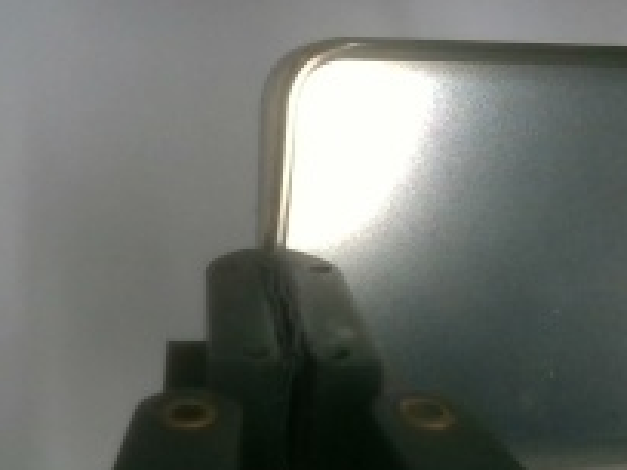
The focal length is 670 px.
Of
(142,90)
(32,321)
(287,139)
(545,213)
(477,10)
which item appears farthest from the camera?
(477,10)

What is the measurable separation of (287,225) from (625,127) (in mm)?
62

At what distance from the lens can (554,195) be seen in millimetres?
123

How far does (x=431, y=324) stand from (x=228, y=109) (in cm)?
12.8

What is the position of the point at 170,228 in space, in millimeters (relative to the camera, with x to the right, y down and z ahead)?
(-44, -2, 202)

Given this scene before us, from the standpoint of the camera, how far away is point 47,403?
172mm

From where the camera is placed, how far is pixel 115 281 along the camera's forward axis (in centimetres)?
19.0

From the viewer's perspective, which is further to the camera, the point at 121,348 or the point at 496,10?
the point at 496,10

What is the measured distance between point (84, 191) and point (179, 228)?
3.1 centimetres

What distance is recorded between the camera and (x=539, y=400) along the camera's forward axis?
0.135 meters

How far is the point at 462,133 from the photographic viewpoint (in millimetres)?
112

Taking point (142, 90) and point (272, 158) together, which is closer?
point (272, 158)

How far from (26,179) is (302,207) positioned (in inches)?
4.65

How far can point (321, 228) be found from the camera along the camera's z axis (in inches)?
4.28

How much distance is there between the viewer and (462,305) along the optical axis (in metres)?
0.122

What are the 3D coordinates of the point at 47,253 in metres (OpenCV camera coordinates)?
(-0.077, 0.005, 0.185)

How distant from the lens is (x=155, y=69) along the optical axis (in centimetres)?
21.8
